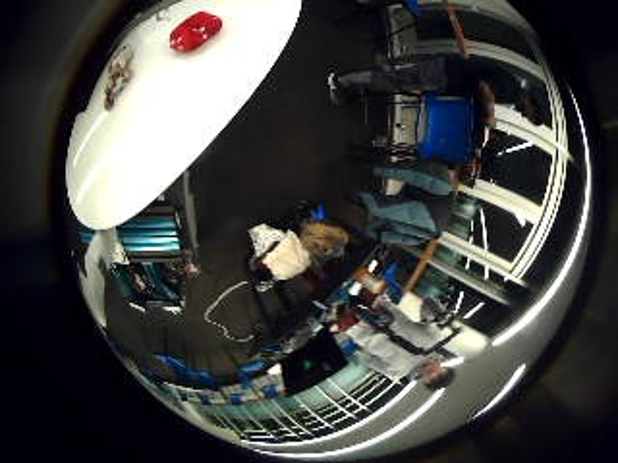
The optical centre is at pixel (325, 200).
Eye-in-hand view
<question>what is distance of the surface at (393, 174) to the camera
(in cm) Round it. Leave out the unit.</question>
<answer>100</answer>
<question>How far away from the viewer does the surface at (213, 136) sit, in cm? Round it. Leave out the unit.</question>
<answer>24</answer>
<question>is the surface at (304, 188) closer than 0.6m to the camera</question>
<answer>No</answer>
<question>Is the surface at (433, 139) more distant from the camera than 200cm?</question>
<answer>No</answer>
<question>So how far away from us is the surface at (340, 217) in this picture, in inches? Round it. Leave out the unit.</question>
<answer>68</answer>
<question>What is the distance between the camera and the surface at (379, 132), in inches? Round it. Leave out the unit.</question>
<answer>68</answer>
